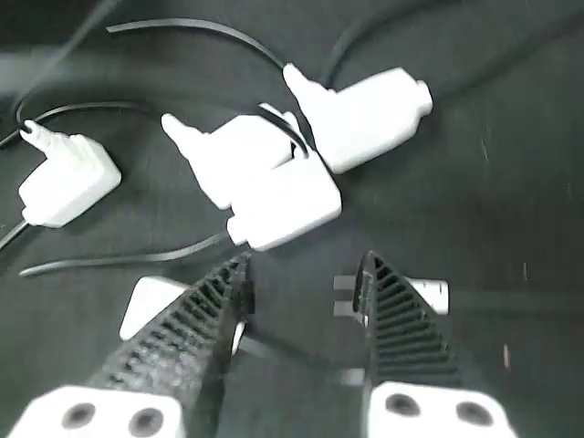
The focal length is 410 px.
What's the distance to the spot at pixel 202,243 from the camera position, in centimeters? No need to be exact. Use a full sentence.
The camera is separated from the spot at pixel 202,243 by 22 cm.

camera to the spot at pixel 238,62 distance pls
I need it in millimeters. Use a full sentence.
The camera is separated from the spot at pixel 238,62 by 232 mm.

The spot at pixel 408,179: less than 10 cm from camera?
No

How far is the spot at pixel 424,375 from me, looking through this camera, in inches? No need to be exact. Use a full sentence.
From the lens, the spot at pixel 424,375 is about 3 in away.

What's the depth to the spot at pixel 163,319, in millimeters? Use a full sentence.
Relative to the camera, the spot at pixel 163,319 sits at a depth of 99 mm.

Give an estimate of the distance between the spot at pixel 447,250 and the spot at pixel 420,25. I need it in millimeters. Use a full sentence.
The estimated distance from the spot at pixel 420,25 to the spot at pixel 447,250 is 115 mm.

